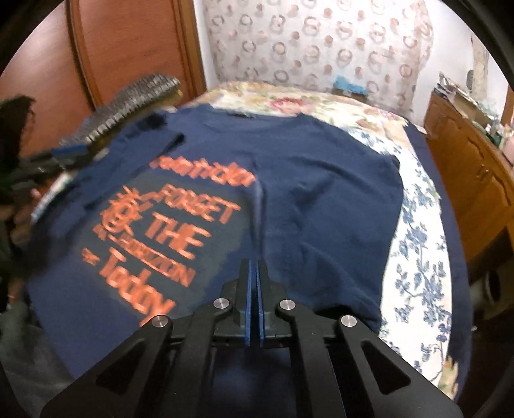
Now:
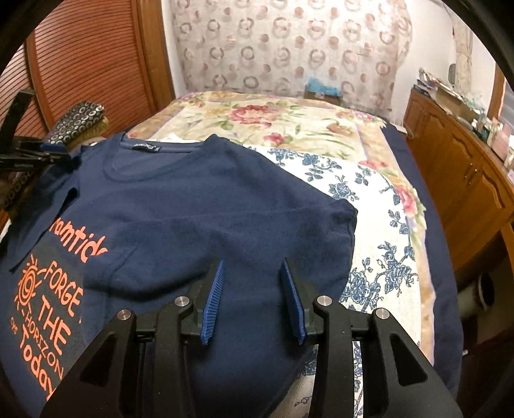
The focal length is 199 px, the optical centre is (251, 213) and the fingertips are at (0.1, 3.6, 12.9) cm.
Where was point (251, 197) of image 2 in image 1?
[338, 149]
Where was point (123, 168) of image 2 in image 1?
[224, 126]
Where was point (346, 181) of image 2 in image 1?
[388, 150]
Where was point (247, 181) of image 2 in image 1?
[333, 140]
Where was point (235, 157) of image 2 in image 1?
[320, 127]
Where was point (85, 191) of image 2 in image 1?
[189, 138]
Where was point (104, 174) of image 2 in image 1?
[207, 127]
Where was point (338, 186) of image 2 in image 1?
[385, 152]
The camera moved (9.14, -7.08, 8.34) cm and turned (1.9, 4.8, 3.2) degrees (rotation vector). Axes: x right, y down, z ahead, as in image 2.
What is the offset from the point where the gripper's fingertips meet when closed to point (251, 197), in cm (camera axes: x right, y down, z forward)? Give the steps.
Same point in image 1: (338, 149)
Lens distortion: too large to triangulate
Depth by eye ≈ 16.9 cm
Right of the camera = (x - centre x) · depth / focal length = (251 - 251) · 16.9 / 199 = 0.0 cm
Down from the camera = (y - centre y) · depth / focal length = (197 - 213) · 16.9 / 199 = -1.4 cm
Offset = (right, down, depth) - fingertips = (0.0, -1.4, 16.9) - (0.1, 3.6, 12.9) = (-0.1, -5.0, 4.0) cm
Between the fingers? no
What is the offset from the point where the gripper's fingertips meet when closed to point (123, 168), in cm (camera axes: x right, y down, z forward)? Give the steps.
Same point in image 1: (224, 126)
Lens distortion: too large to triangulate
Depth by eye ≈ 21.5 cm
Right of the camera ≈ -16.6 cm
Down from the camera ≈ -5.8 cm
Offset = (right, down, depth) - fingertips = (-16.6, -5.8, 21.5) - (0.1, 3.6, 12.9) = (-16.7, -9.4, 8.6) cm
Between the fingers? no
